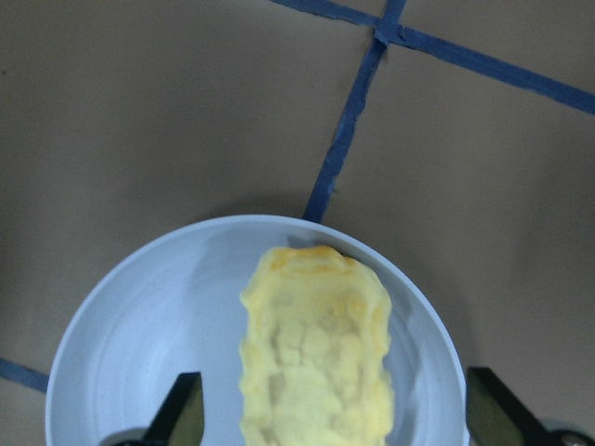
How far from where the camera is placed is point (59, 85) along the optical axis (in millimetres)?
228

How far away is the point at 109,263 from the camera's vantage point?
0.752ft

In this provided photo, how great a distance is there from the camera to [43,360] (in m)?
0.231

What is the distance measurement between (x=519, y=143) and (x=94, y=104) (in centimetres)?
22.3

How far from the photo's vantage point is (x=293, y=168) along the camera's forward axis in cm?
22.6

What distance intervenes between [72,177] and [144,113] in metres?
0.051

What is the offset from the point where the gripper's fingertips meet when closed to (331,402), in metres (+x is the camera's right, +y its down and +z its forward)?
(0.001, 0.016, 0.017)

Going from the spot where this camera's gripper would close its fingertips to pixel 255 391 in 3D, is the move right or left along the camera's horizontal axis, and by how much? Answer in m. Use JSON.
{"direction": "left", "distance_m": 0.030}

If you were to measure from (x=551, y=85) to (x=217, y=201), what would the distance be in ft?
0.604

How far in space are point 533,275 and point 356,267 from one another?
0.340 feet

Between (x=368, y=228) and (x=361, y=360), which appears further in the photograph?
(x=368, y=228)

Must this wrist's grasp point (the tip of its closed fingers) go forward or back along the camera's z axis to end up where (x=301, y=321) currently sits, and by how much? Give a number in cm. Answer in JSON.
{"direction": "forward", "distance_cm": 1.9}

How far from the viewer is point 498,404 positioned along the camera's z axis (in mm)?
120

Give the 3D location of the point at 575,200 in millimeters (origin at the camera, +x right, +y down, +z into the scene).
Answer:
(143, -12, 223)

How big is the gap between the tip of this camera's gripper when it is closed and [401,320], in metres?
0.068

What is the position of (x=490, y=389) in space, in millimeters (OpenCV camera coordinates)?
(56, 49, 127)

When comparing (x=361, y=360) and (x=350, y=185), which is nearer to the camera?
(x=361, y=360)

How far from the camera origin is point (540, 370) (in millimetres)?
225

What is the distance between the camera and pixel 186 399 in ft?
0.412

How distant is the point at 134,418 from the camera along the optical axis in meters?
0.229

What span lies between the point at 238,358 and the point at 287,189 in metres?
0.093

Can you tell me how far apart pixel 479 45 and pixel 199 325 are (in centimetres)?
20.6

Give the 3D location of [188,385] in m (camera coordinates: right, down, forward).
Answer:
(-0.034, 0.050, 0.134)

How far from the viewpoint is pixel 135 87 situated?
22.7cm

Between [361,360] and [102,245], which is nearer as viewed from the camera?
[361,360]
